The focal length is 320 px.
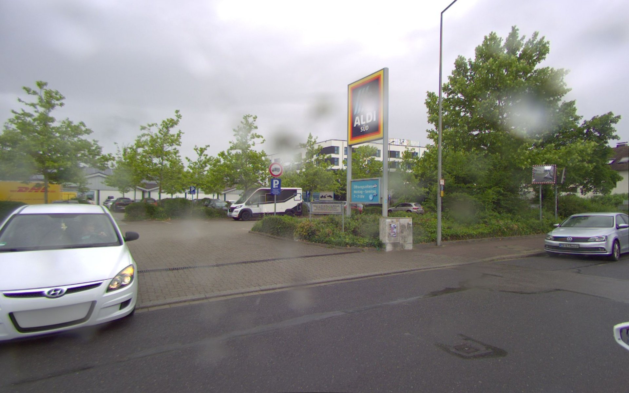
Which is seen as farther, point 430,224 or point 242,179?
point 242,179

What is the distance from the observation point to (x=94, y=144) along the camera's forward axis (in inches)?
924

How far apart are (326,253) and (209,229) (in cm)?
746

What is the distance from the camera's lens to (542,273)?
7.24m

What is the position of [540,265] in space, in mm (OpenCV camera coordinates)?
(5834, 1664, 8404)

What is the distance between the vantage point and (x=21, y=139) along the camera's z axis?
1983 centimetres

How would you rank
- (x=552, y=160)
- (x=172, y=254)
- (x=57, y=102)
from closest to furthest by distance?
(x=172, y=254), (x=552, y=160), (x=57, y=102)

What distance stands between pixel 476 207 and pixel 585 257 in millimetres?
6407

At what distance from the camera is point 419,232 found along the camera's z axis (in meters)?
12.1

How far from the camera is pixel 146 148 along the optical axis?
2462 centimetres

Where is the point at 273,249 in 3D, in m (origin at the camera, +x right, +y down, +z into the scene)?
(-1.31, 1.45, 9.68)

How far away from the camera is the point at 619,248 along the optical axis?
10.1 meters

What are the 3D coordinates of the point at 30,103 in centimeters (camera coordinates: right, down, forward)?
(-1892, -607, 2130)

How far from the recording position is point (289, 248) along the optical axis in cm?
986

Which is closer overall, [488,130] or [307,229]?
[307,229]

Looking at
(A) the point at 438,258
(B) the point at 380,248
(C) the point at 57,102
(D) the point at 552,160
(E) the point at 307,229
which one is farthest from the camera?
(C) the point at 57,102

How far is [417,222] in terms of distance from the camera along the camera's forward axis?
13045mm

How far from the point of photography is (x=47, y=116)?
69.2 ft

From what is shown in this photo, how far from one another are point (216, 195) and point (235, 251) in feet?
228

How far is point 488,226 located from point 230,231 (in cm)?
1105

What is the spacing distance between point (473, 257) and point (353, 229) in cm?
427

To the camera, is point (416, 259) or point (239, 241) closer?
point (416, 259)

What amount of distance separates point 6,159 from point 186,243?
20.3 meters
